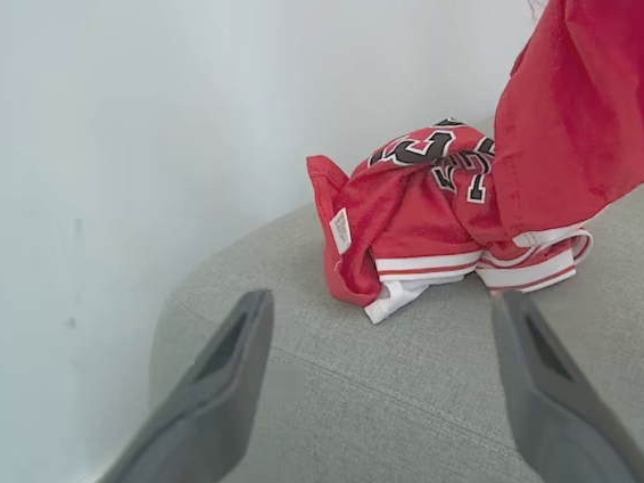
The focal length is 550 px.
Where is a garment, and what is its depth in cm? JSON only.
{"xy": [409, 211], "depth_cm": 40.2}
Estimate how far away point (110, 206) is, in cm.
54.8
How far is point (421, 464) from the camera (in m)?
0.349
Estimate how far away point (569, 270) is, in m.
0.419
